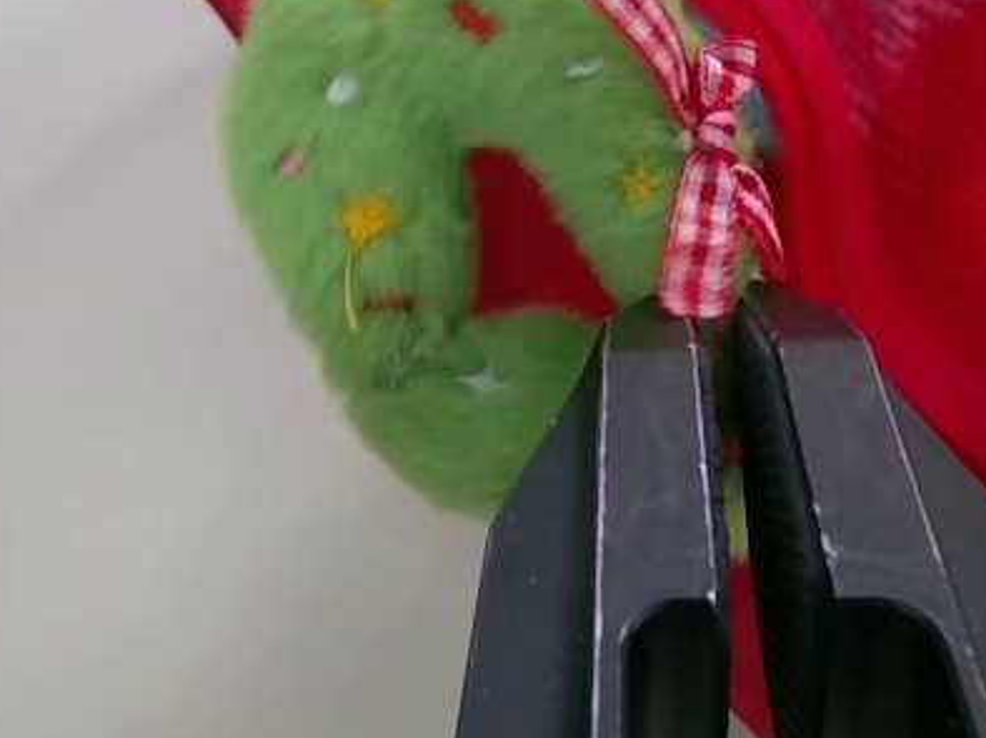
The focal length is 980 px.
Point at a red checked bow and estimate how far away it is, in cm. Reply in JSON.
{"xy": [721, 198], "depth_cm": 9.2}
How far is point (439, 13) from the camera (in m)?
0.104
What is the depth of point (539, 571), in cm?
6.1
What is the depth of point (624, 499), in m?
0.064
